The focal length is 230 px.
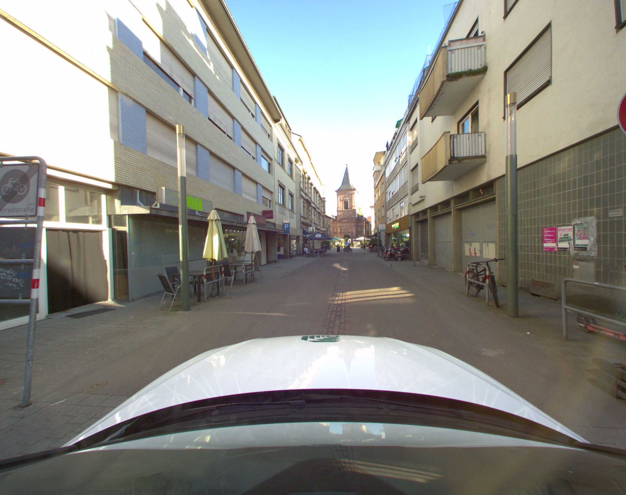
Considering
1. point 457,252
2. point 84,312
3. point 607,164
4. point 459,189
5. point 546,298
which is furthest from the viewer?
point 457,252

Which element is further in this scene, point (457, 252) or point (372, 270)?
point (372, 270)

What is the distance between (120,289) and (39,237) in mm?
2152

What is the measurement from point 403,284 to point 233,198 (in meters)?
9.62

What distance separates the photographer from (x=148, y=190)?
727 cm

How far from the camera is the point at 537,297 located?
6.14 meters

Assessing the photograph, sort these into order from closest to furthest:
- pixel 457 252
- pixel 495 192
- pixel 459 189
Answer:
pixel 495 192
pixel 459 189
pixel 457 252

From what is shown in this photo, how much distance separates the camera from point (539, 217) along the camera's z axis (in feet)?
20.8

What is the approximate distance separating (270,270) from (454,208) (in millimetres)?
10301

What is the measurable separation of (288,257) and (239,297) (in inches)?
706

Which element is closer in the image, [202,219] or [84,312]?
[84,312]

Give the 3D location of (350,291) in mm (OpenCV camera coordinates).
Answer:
(1106, 1483, 7845)

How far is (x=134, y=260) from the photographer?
677cm

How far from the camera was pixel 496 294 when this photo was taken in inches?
226

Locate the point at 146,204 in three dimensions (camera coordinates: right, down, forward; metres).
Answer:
(-5.38, -1.29, 7.37)

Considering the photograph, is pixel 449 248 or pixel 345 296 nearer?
pixel 345 296

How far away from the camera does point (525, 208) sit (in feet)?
22.4

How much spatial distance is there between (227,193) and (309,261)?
10.5 meters

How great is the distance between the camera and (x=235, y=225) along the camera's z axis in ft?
36.9

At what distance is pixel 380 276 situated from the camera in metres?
10.8

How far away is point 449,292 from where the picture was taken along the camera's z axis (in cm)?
710

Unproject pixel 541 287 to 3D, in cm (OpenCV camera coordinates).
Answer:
(606, 111, 634)

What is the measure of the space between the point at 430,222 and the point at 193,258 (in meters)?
13.7
